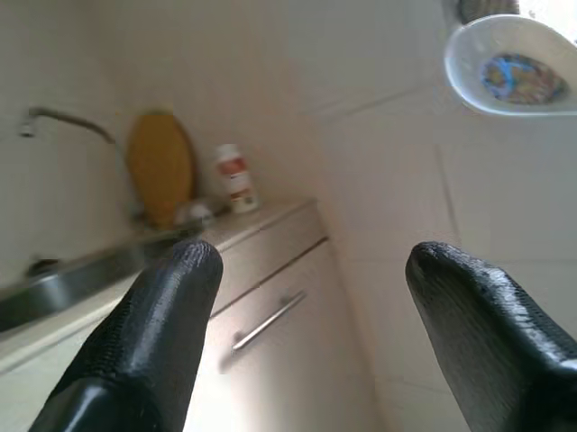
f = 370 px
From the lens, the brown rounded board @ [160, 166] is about 35.4 inches away.
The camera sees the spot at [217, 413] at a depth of 19.9 inches.
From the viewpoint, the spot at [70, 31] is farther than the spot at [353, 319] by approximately 6.4 inches.
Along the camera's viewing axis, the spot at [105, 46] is 36.8 inches out.
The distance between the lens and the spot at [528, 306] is 2.5 inches.
